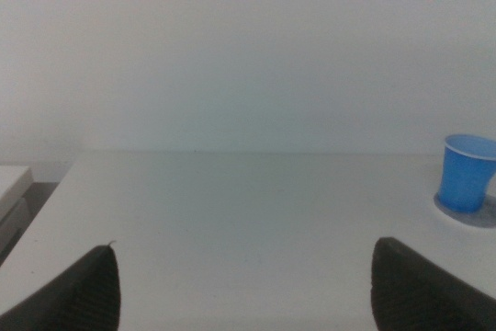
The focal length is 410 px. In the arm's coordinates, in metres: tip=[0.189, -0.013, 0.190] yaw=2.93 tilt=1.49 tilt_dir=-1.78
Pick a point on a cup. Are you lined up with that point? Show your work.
Cup: pixel (470, 175)
Going straight down, the gripper lands: below the picture
Gap right in the picture ≈ 0.271 m
Gap up in the picture ≈ 0.321 m
Picture right, in the arm's axes = (cos(yaw), sin(yaw)) = (cos(2.93), sin(2.93)) = (-0.978, 0.210)
Picture up, in the arm's axes = (-sin(yaw), cos(yaw)) = (-0.210, -0.978)
Move = gap right × picture right + gap up × picture up = 0.271 × (-0.978, 0.210) + 0.321 × (-0.210, -0.978) = (-0.332, -0.257) m
Goal = tip + move = (0.189, -0.013) + (-0.332, -0.257) = (-0.143, -0.270) m
Distance to move = √((-0.332)² + (-0.257)²) = 0.420 m
Lined up (within 0.02 m)? 0.420 ≥ 0.02, so no
